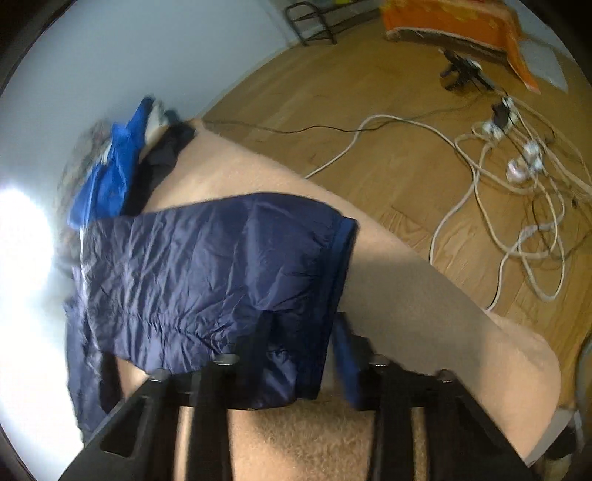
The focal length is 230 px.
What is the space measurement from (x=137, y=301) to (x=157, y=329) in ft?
0.142

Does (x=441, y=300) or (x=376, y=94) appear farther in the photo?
(x=376, y=94)

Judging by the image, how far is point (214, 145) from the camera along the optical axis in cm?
28.3

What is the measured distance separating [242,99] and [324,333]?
137.6cm

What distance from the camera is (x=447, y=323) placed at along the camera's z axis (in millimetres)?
105

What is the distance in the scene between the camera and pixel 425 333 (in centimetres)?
10.6

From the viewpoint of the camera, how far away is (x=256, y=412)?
0.403ft

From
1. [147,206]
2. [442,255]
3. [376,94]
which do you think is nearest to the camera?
[147,206]

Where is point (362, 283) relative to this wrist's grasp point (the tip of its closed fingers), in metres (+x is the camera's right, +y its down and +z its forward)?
(0.037, -0.019, 0.003)

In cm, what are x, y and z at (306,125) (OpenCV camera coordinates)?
(2.9, -44.2, 69.6)

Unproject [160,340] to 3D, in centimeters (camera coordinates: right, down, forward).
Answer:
(-11.6, 7.3, 15.6)

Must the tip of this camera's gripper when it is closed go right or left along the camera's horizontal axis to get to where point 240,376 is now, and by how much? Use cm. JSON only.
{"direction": "left", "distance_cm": 2.0}

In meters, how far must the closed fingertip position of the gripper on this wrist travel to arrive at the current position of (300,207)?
0.068

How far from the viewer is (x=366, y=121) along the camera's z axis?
1.945 ft

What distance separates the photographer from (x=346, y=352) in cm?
7.9

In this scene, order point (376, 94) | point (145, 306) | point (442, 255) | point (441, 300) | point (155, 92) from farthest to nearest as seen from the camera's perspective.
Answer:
point (155, 92)
point (376, 94)
point (442, 255)
point (145, 306)
point (441, 300)

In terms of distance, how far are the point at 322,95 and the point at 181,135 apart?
66.0 centimetres

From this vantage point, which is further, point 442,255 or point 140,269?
point 442,255

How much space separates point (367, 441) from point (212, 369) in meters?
0.100

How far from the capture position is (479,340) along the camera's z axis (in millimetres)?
94

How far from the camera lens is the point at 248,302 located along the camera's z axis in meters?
0.133

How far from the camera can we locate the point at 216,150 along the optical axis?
26.9cm

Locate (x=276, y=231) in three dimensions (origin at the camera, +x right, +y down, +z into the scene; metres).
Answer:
(-0.013, -0.014, 0.140)

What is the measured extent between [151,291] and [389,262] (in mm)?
195

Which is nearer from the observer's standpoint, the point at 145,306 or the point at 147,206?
the point at 145,306

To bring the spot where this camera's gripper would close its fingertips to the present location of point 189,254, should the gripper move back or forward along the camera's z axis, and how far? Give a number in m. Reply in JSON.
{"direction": "forward", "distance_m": 0.038}

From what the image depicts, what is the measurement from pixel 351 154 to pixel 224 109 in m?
1.005
